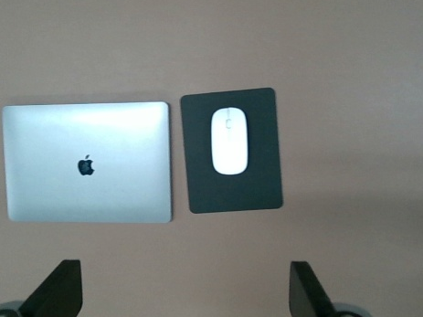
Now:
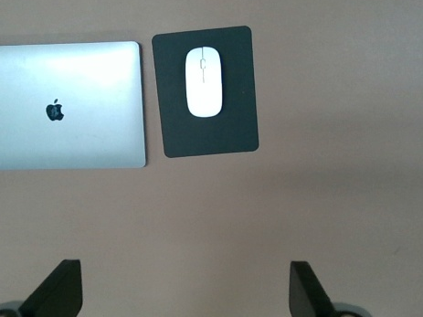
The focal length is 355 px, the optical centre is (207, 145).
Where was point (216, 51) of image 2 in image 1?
[241, 112]
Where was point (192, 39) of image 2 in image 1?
[218, 100]
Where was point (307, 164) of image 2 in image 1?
[332, 223]
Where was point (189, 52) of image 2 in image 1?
[215, 112]
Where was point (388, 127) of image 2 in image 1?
[415, 187]
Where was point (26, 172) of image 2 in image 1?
[55, 224]
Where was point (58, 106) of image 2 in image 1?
[89, 161]
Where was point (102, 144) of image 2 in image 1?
[129, 199]
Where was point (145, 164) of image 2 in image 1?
[170, 220]
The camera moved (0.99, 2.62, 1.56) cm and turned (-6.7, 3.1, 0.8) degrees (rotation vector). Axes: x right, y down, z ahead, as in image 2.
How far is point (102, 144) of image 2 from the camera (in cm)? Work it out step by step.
In image 1: (129, 199)
Lens distortion: small
Without the rotation = (129, 199) rotated by (6.7, -3.1, -0.8) degrees = (110, 159)
Disparity in y = 159 - 144 = 15 px
Pixels from centre = 159 - 145 = 14 px
Depth = (focal length * move down - pixels from centre * move ahead) / disparity = (355 * 2.62 - 14 * 1.56) / 15 = (930.1 - 21.84) / 15 = 908.26 / 15 = 60.6 cm
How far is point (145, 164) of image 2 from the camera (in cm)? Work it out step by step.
In image 1: (170, 220)
Lens distortion: small
Without the rotation = (170, 220) rotated by (6.7, -3.1, -0.8) degrees = (152, 178)
Disparity in y = 178 - 164 = 14 px
Pixels from centre = 178 - 145 = 33 px
Depth = (focal length * move down - pixels from centre * move ahead) / disparity = (355 * 2.62 - 33 * 1.56) / 14 = (930.1 - 51.48) / 14 = 878.62 / 14 = 62.8 cm
